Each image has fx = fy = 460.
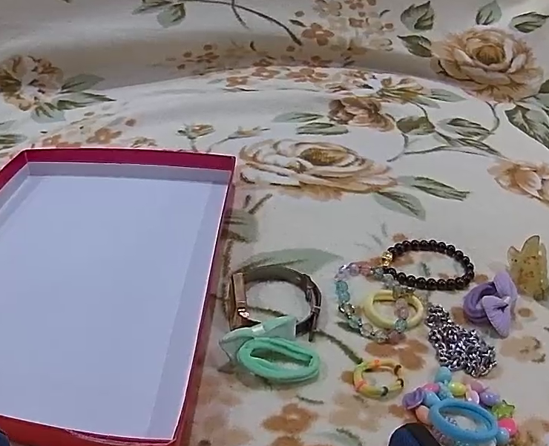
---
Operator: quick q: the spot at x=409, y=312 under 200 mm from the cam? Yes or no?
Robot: no
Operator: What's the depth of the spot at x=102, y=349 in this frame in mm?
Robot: about 243 mm
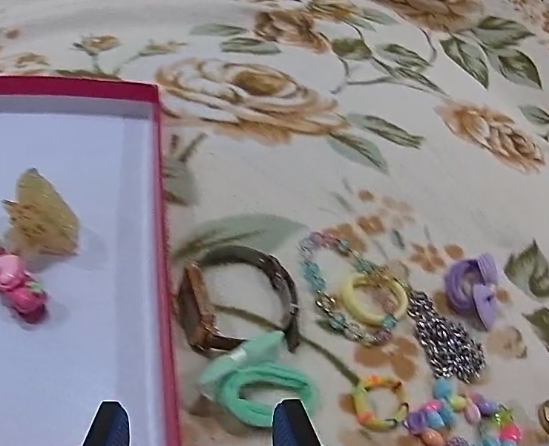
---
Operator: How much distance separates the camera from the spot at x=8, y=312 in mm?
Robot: about 178 mm
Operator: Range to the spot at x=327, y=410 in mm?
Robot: about 188 mm
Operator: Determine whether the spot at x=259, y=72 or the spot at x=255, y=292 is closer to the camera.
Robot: the spot at x=255, y=292
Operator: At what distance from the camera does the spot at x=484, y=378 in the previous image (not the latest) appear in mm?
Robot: about 240 mm
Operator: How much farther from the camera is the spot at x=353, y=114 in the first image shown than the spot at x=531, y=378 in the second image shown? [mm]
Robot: 318 mm
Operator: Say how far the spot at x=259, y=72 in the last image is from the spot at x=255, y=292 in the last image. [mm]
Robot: about 222 mm
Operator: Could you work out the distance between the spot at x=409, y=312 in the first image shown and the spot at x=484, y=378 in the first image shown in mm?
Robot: about 70 mm
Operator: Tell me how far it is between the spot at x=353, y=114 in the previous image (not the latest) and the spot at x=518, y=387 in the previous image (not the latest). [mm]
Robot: about 395 mm
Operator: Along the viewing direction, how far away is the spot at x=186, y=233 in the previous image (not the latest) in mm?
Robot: about 348 mm
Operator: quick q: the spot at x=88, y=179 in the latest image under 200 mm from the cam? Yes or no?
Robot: no
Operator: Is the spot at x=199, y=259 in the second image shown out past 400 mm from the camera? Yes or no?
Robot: no
